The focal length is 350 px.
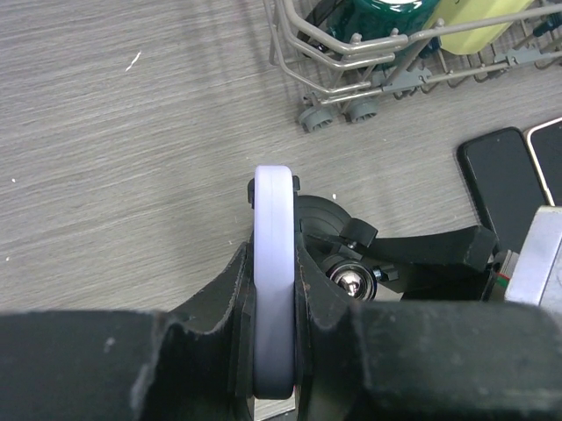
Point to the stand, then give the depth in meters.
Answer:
(326, 219), 0.325 meters

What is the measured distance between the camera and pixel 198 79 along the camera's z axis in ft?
1.120

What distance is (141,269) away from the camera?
325mm

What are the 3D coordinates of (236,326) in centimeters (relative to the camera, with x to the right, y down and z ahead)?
(-0.9, 2.2, 6.6)

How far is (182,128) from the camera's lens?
337 millimetres

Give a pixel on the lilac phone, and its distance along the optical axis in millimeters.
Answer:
[271,228], 111 millimeters

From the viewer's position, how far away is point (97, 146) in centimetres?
32.7

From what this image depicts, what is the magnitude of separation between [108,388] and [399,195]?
358 mm

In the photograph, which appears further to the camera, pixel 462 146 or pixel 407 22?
pixel 462 146

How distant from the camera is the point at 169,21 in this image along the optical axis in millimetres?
341

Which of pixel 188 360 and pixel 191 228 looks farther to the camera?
pixel 191 228

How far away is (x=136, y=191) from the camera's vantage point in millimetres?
329

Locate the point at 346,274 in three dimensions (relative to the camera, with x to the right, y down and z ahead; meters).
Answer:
(0.032, 0.030, 0.170)

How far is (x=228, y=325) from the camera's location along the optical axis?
68mm

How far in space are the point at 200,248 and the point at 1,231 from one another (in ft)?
0.594

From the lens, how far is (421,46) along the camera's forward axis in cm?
22.1

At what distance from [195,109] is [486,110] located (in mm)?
312

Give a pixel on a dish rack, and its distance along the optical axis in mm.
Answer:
[313,116], 322 mm

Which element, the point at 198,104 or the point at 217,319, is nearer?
the point at 217,319

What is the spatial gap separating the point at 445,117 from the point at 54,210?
0.405 m
